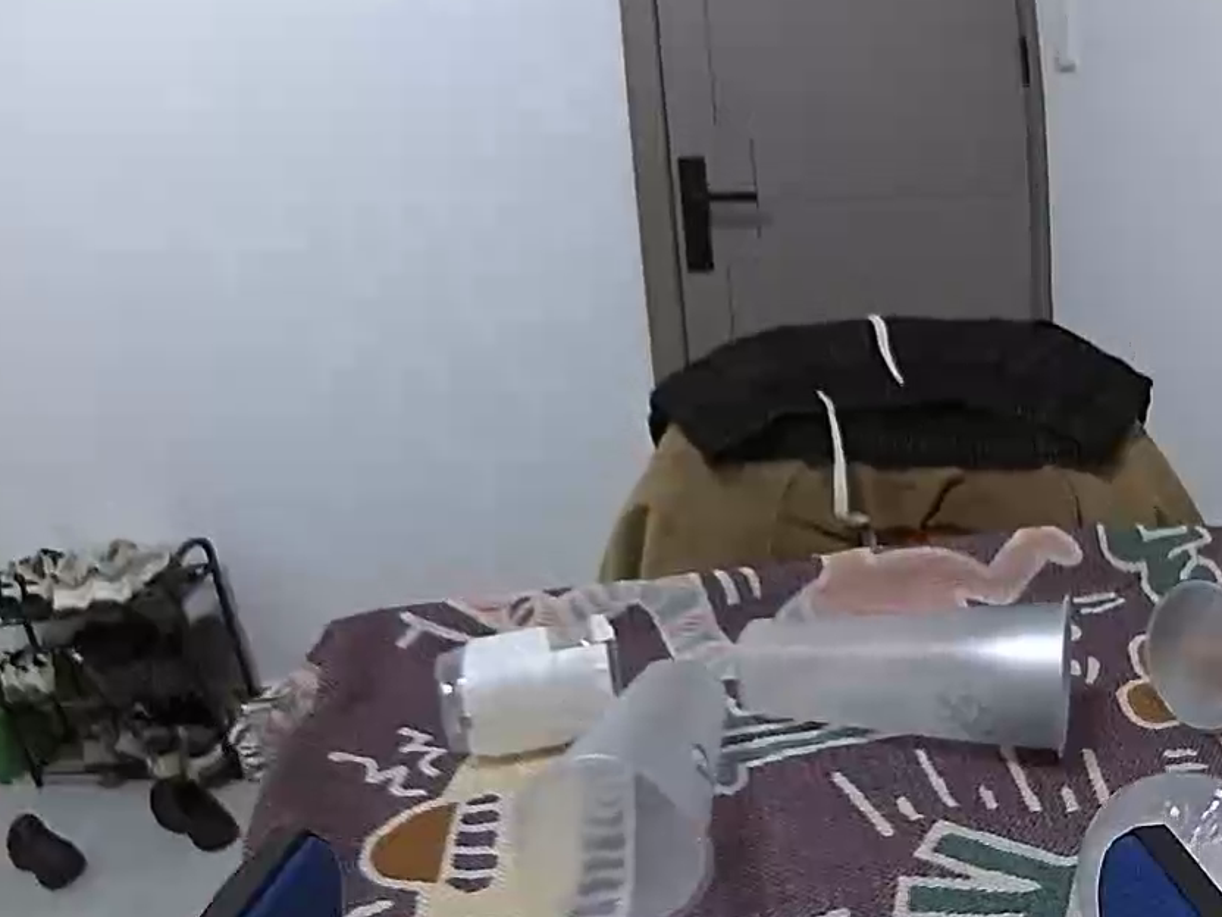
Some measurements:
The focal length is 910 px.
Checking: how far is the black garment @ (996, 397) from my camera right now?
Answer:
82.8 cm
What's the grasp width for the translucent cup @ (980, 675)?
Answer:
6.5 cm
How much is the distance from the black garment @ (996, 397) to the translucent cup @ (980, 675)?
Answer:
45.8 cm
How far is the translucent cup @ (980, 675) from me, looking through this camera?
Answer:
44.7 cm
